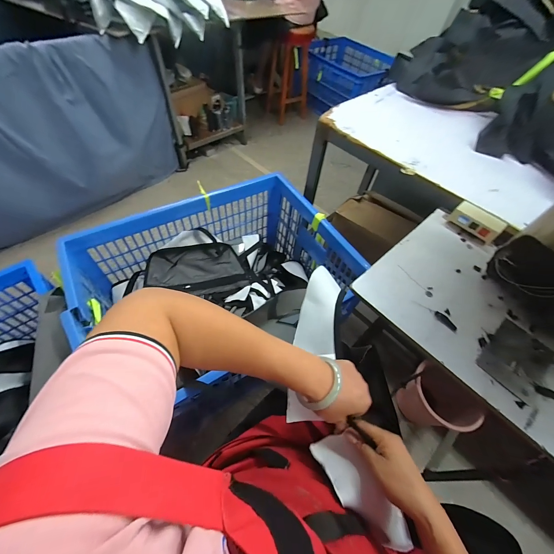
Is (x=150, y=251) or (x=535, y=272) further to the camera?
(x=150, y=251)

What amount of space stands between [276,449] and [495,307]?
20.31 inches

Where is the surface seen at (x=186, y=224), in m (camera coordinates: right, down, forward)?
(-0.349, -0.204, 1.000)

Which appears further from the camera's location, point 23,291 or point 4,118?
point 4,118

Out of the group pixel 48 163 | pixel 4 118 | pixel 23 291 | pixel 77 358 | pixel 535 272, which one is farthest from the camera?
pixel 48 163

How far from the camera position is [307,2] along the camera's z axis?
1.626 meters

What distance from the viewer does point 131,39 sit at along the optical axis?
3.918 feet

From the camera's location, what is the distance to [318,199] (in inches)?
69.31

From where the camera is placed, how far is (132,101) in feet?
4.480

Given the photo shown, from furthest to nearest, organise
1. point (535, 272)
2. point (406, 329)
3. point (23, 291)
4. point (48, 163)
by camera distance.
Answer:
1. point (48, 163)
2. point (23, 291)
3. point (535, 272)
4. point (406, 329)

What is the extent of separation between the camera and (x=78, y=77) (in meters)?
1.158

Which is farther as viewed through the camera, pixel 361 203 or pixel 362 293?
pixel 361 203

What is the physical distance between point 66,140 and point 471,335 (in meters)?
1.726

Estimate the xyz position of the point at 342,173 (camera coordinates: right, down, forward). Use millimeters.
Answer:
(396, -630, 1583)

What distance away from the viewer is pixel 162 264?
1.021m

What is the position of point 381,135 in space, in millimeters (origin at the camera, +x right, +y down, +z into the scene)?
(356, -483, 887)

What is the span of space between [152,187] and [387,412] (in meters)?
1.678

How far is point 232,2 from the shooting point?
161.1 cm

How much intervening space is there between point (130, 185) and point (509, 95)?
1.804 metres

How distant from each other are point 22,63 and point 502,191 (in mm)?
1721

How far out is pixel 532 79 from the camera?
2.632 ft

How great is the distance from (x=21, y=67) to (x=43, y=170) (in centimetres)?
41.3

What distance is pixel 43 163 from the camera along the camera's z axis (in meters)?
1.237
